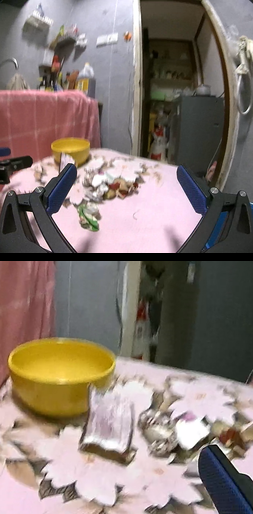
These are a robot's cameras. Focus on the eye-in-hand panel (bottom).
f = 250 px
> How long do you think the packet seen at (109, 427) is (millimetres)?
I'd guess 70 millimetres.
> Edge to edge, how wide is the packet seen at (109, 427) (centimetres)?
4.9 centimetres
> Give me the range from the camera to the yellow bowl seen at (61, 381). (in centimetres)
Looks like 25.6 centimetres.
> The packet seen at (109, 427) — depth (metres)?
It's 0.242 metres away.
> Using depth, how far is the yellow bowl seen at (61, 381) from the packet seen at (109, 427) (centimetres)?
6.8 centimetres or so.
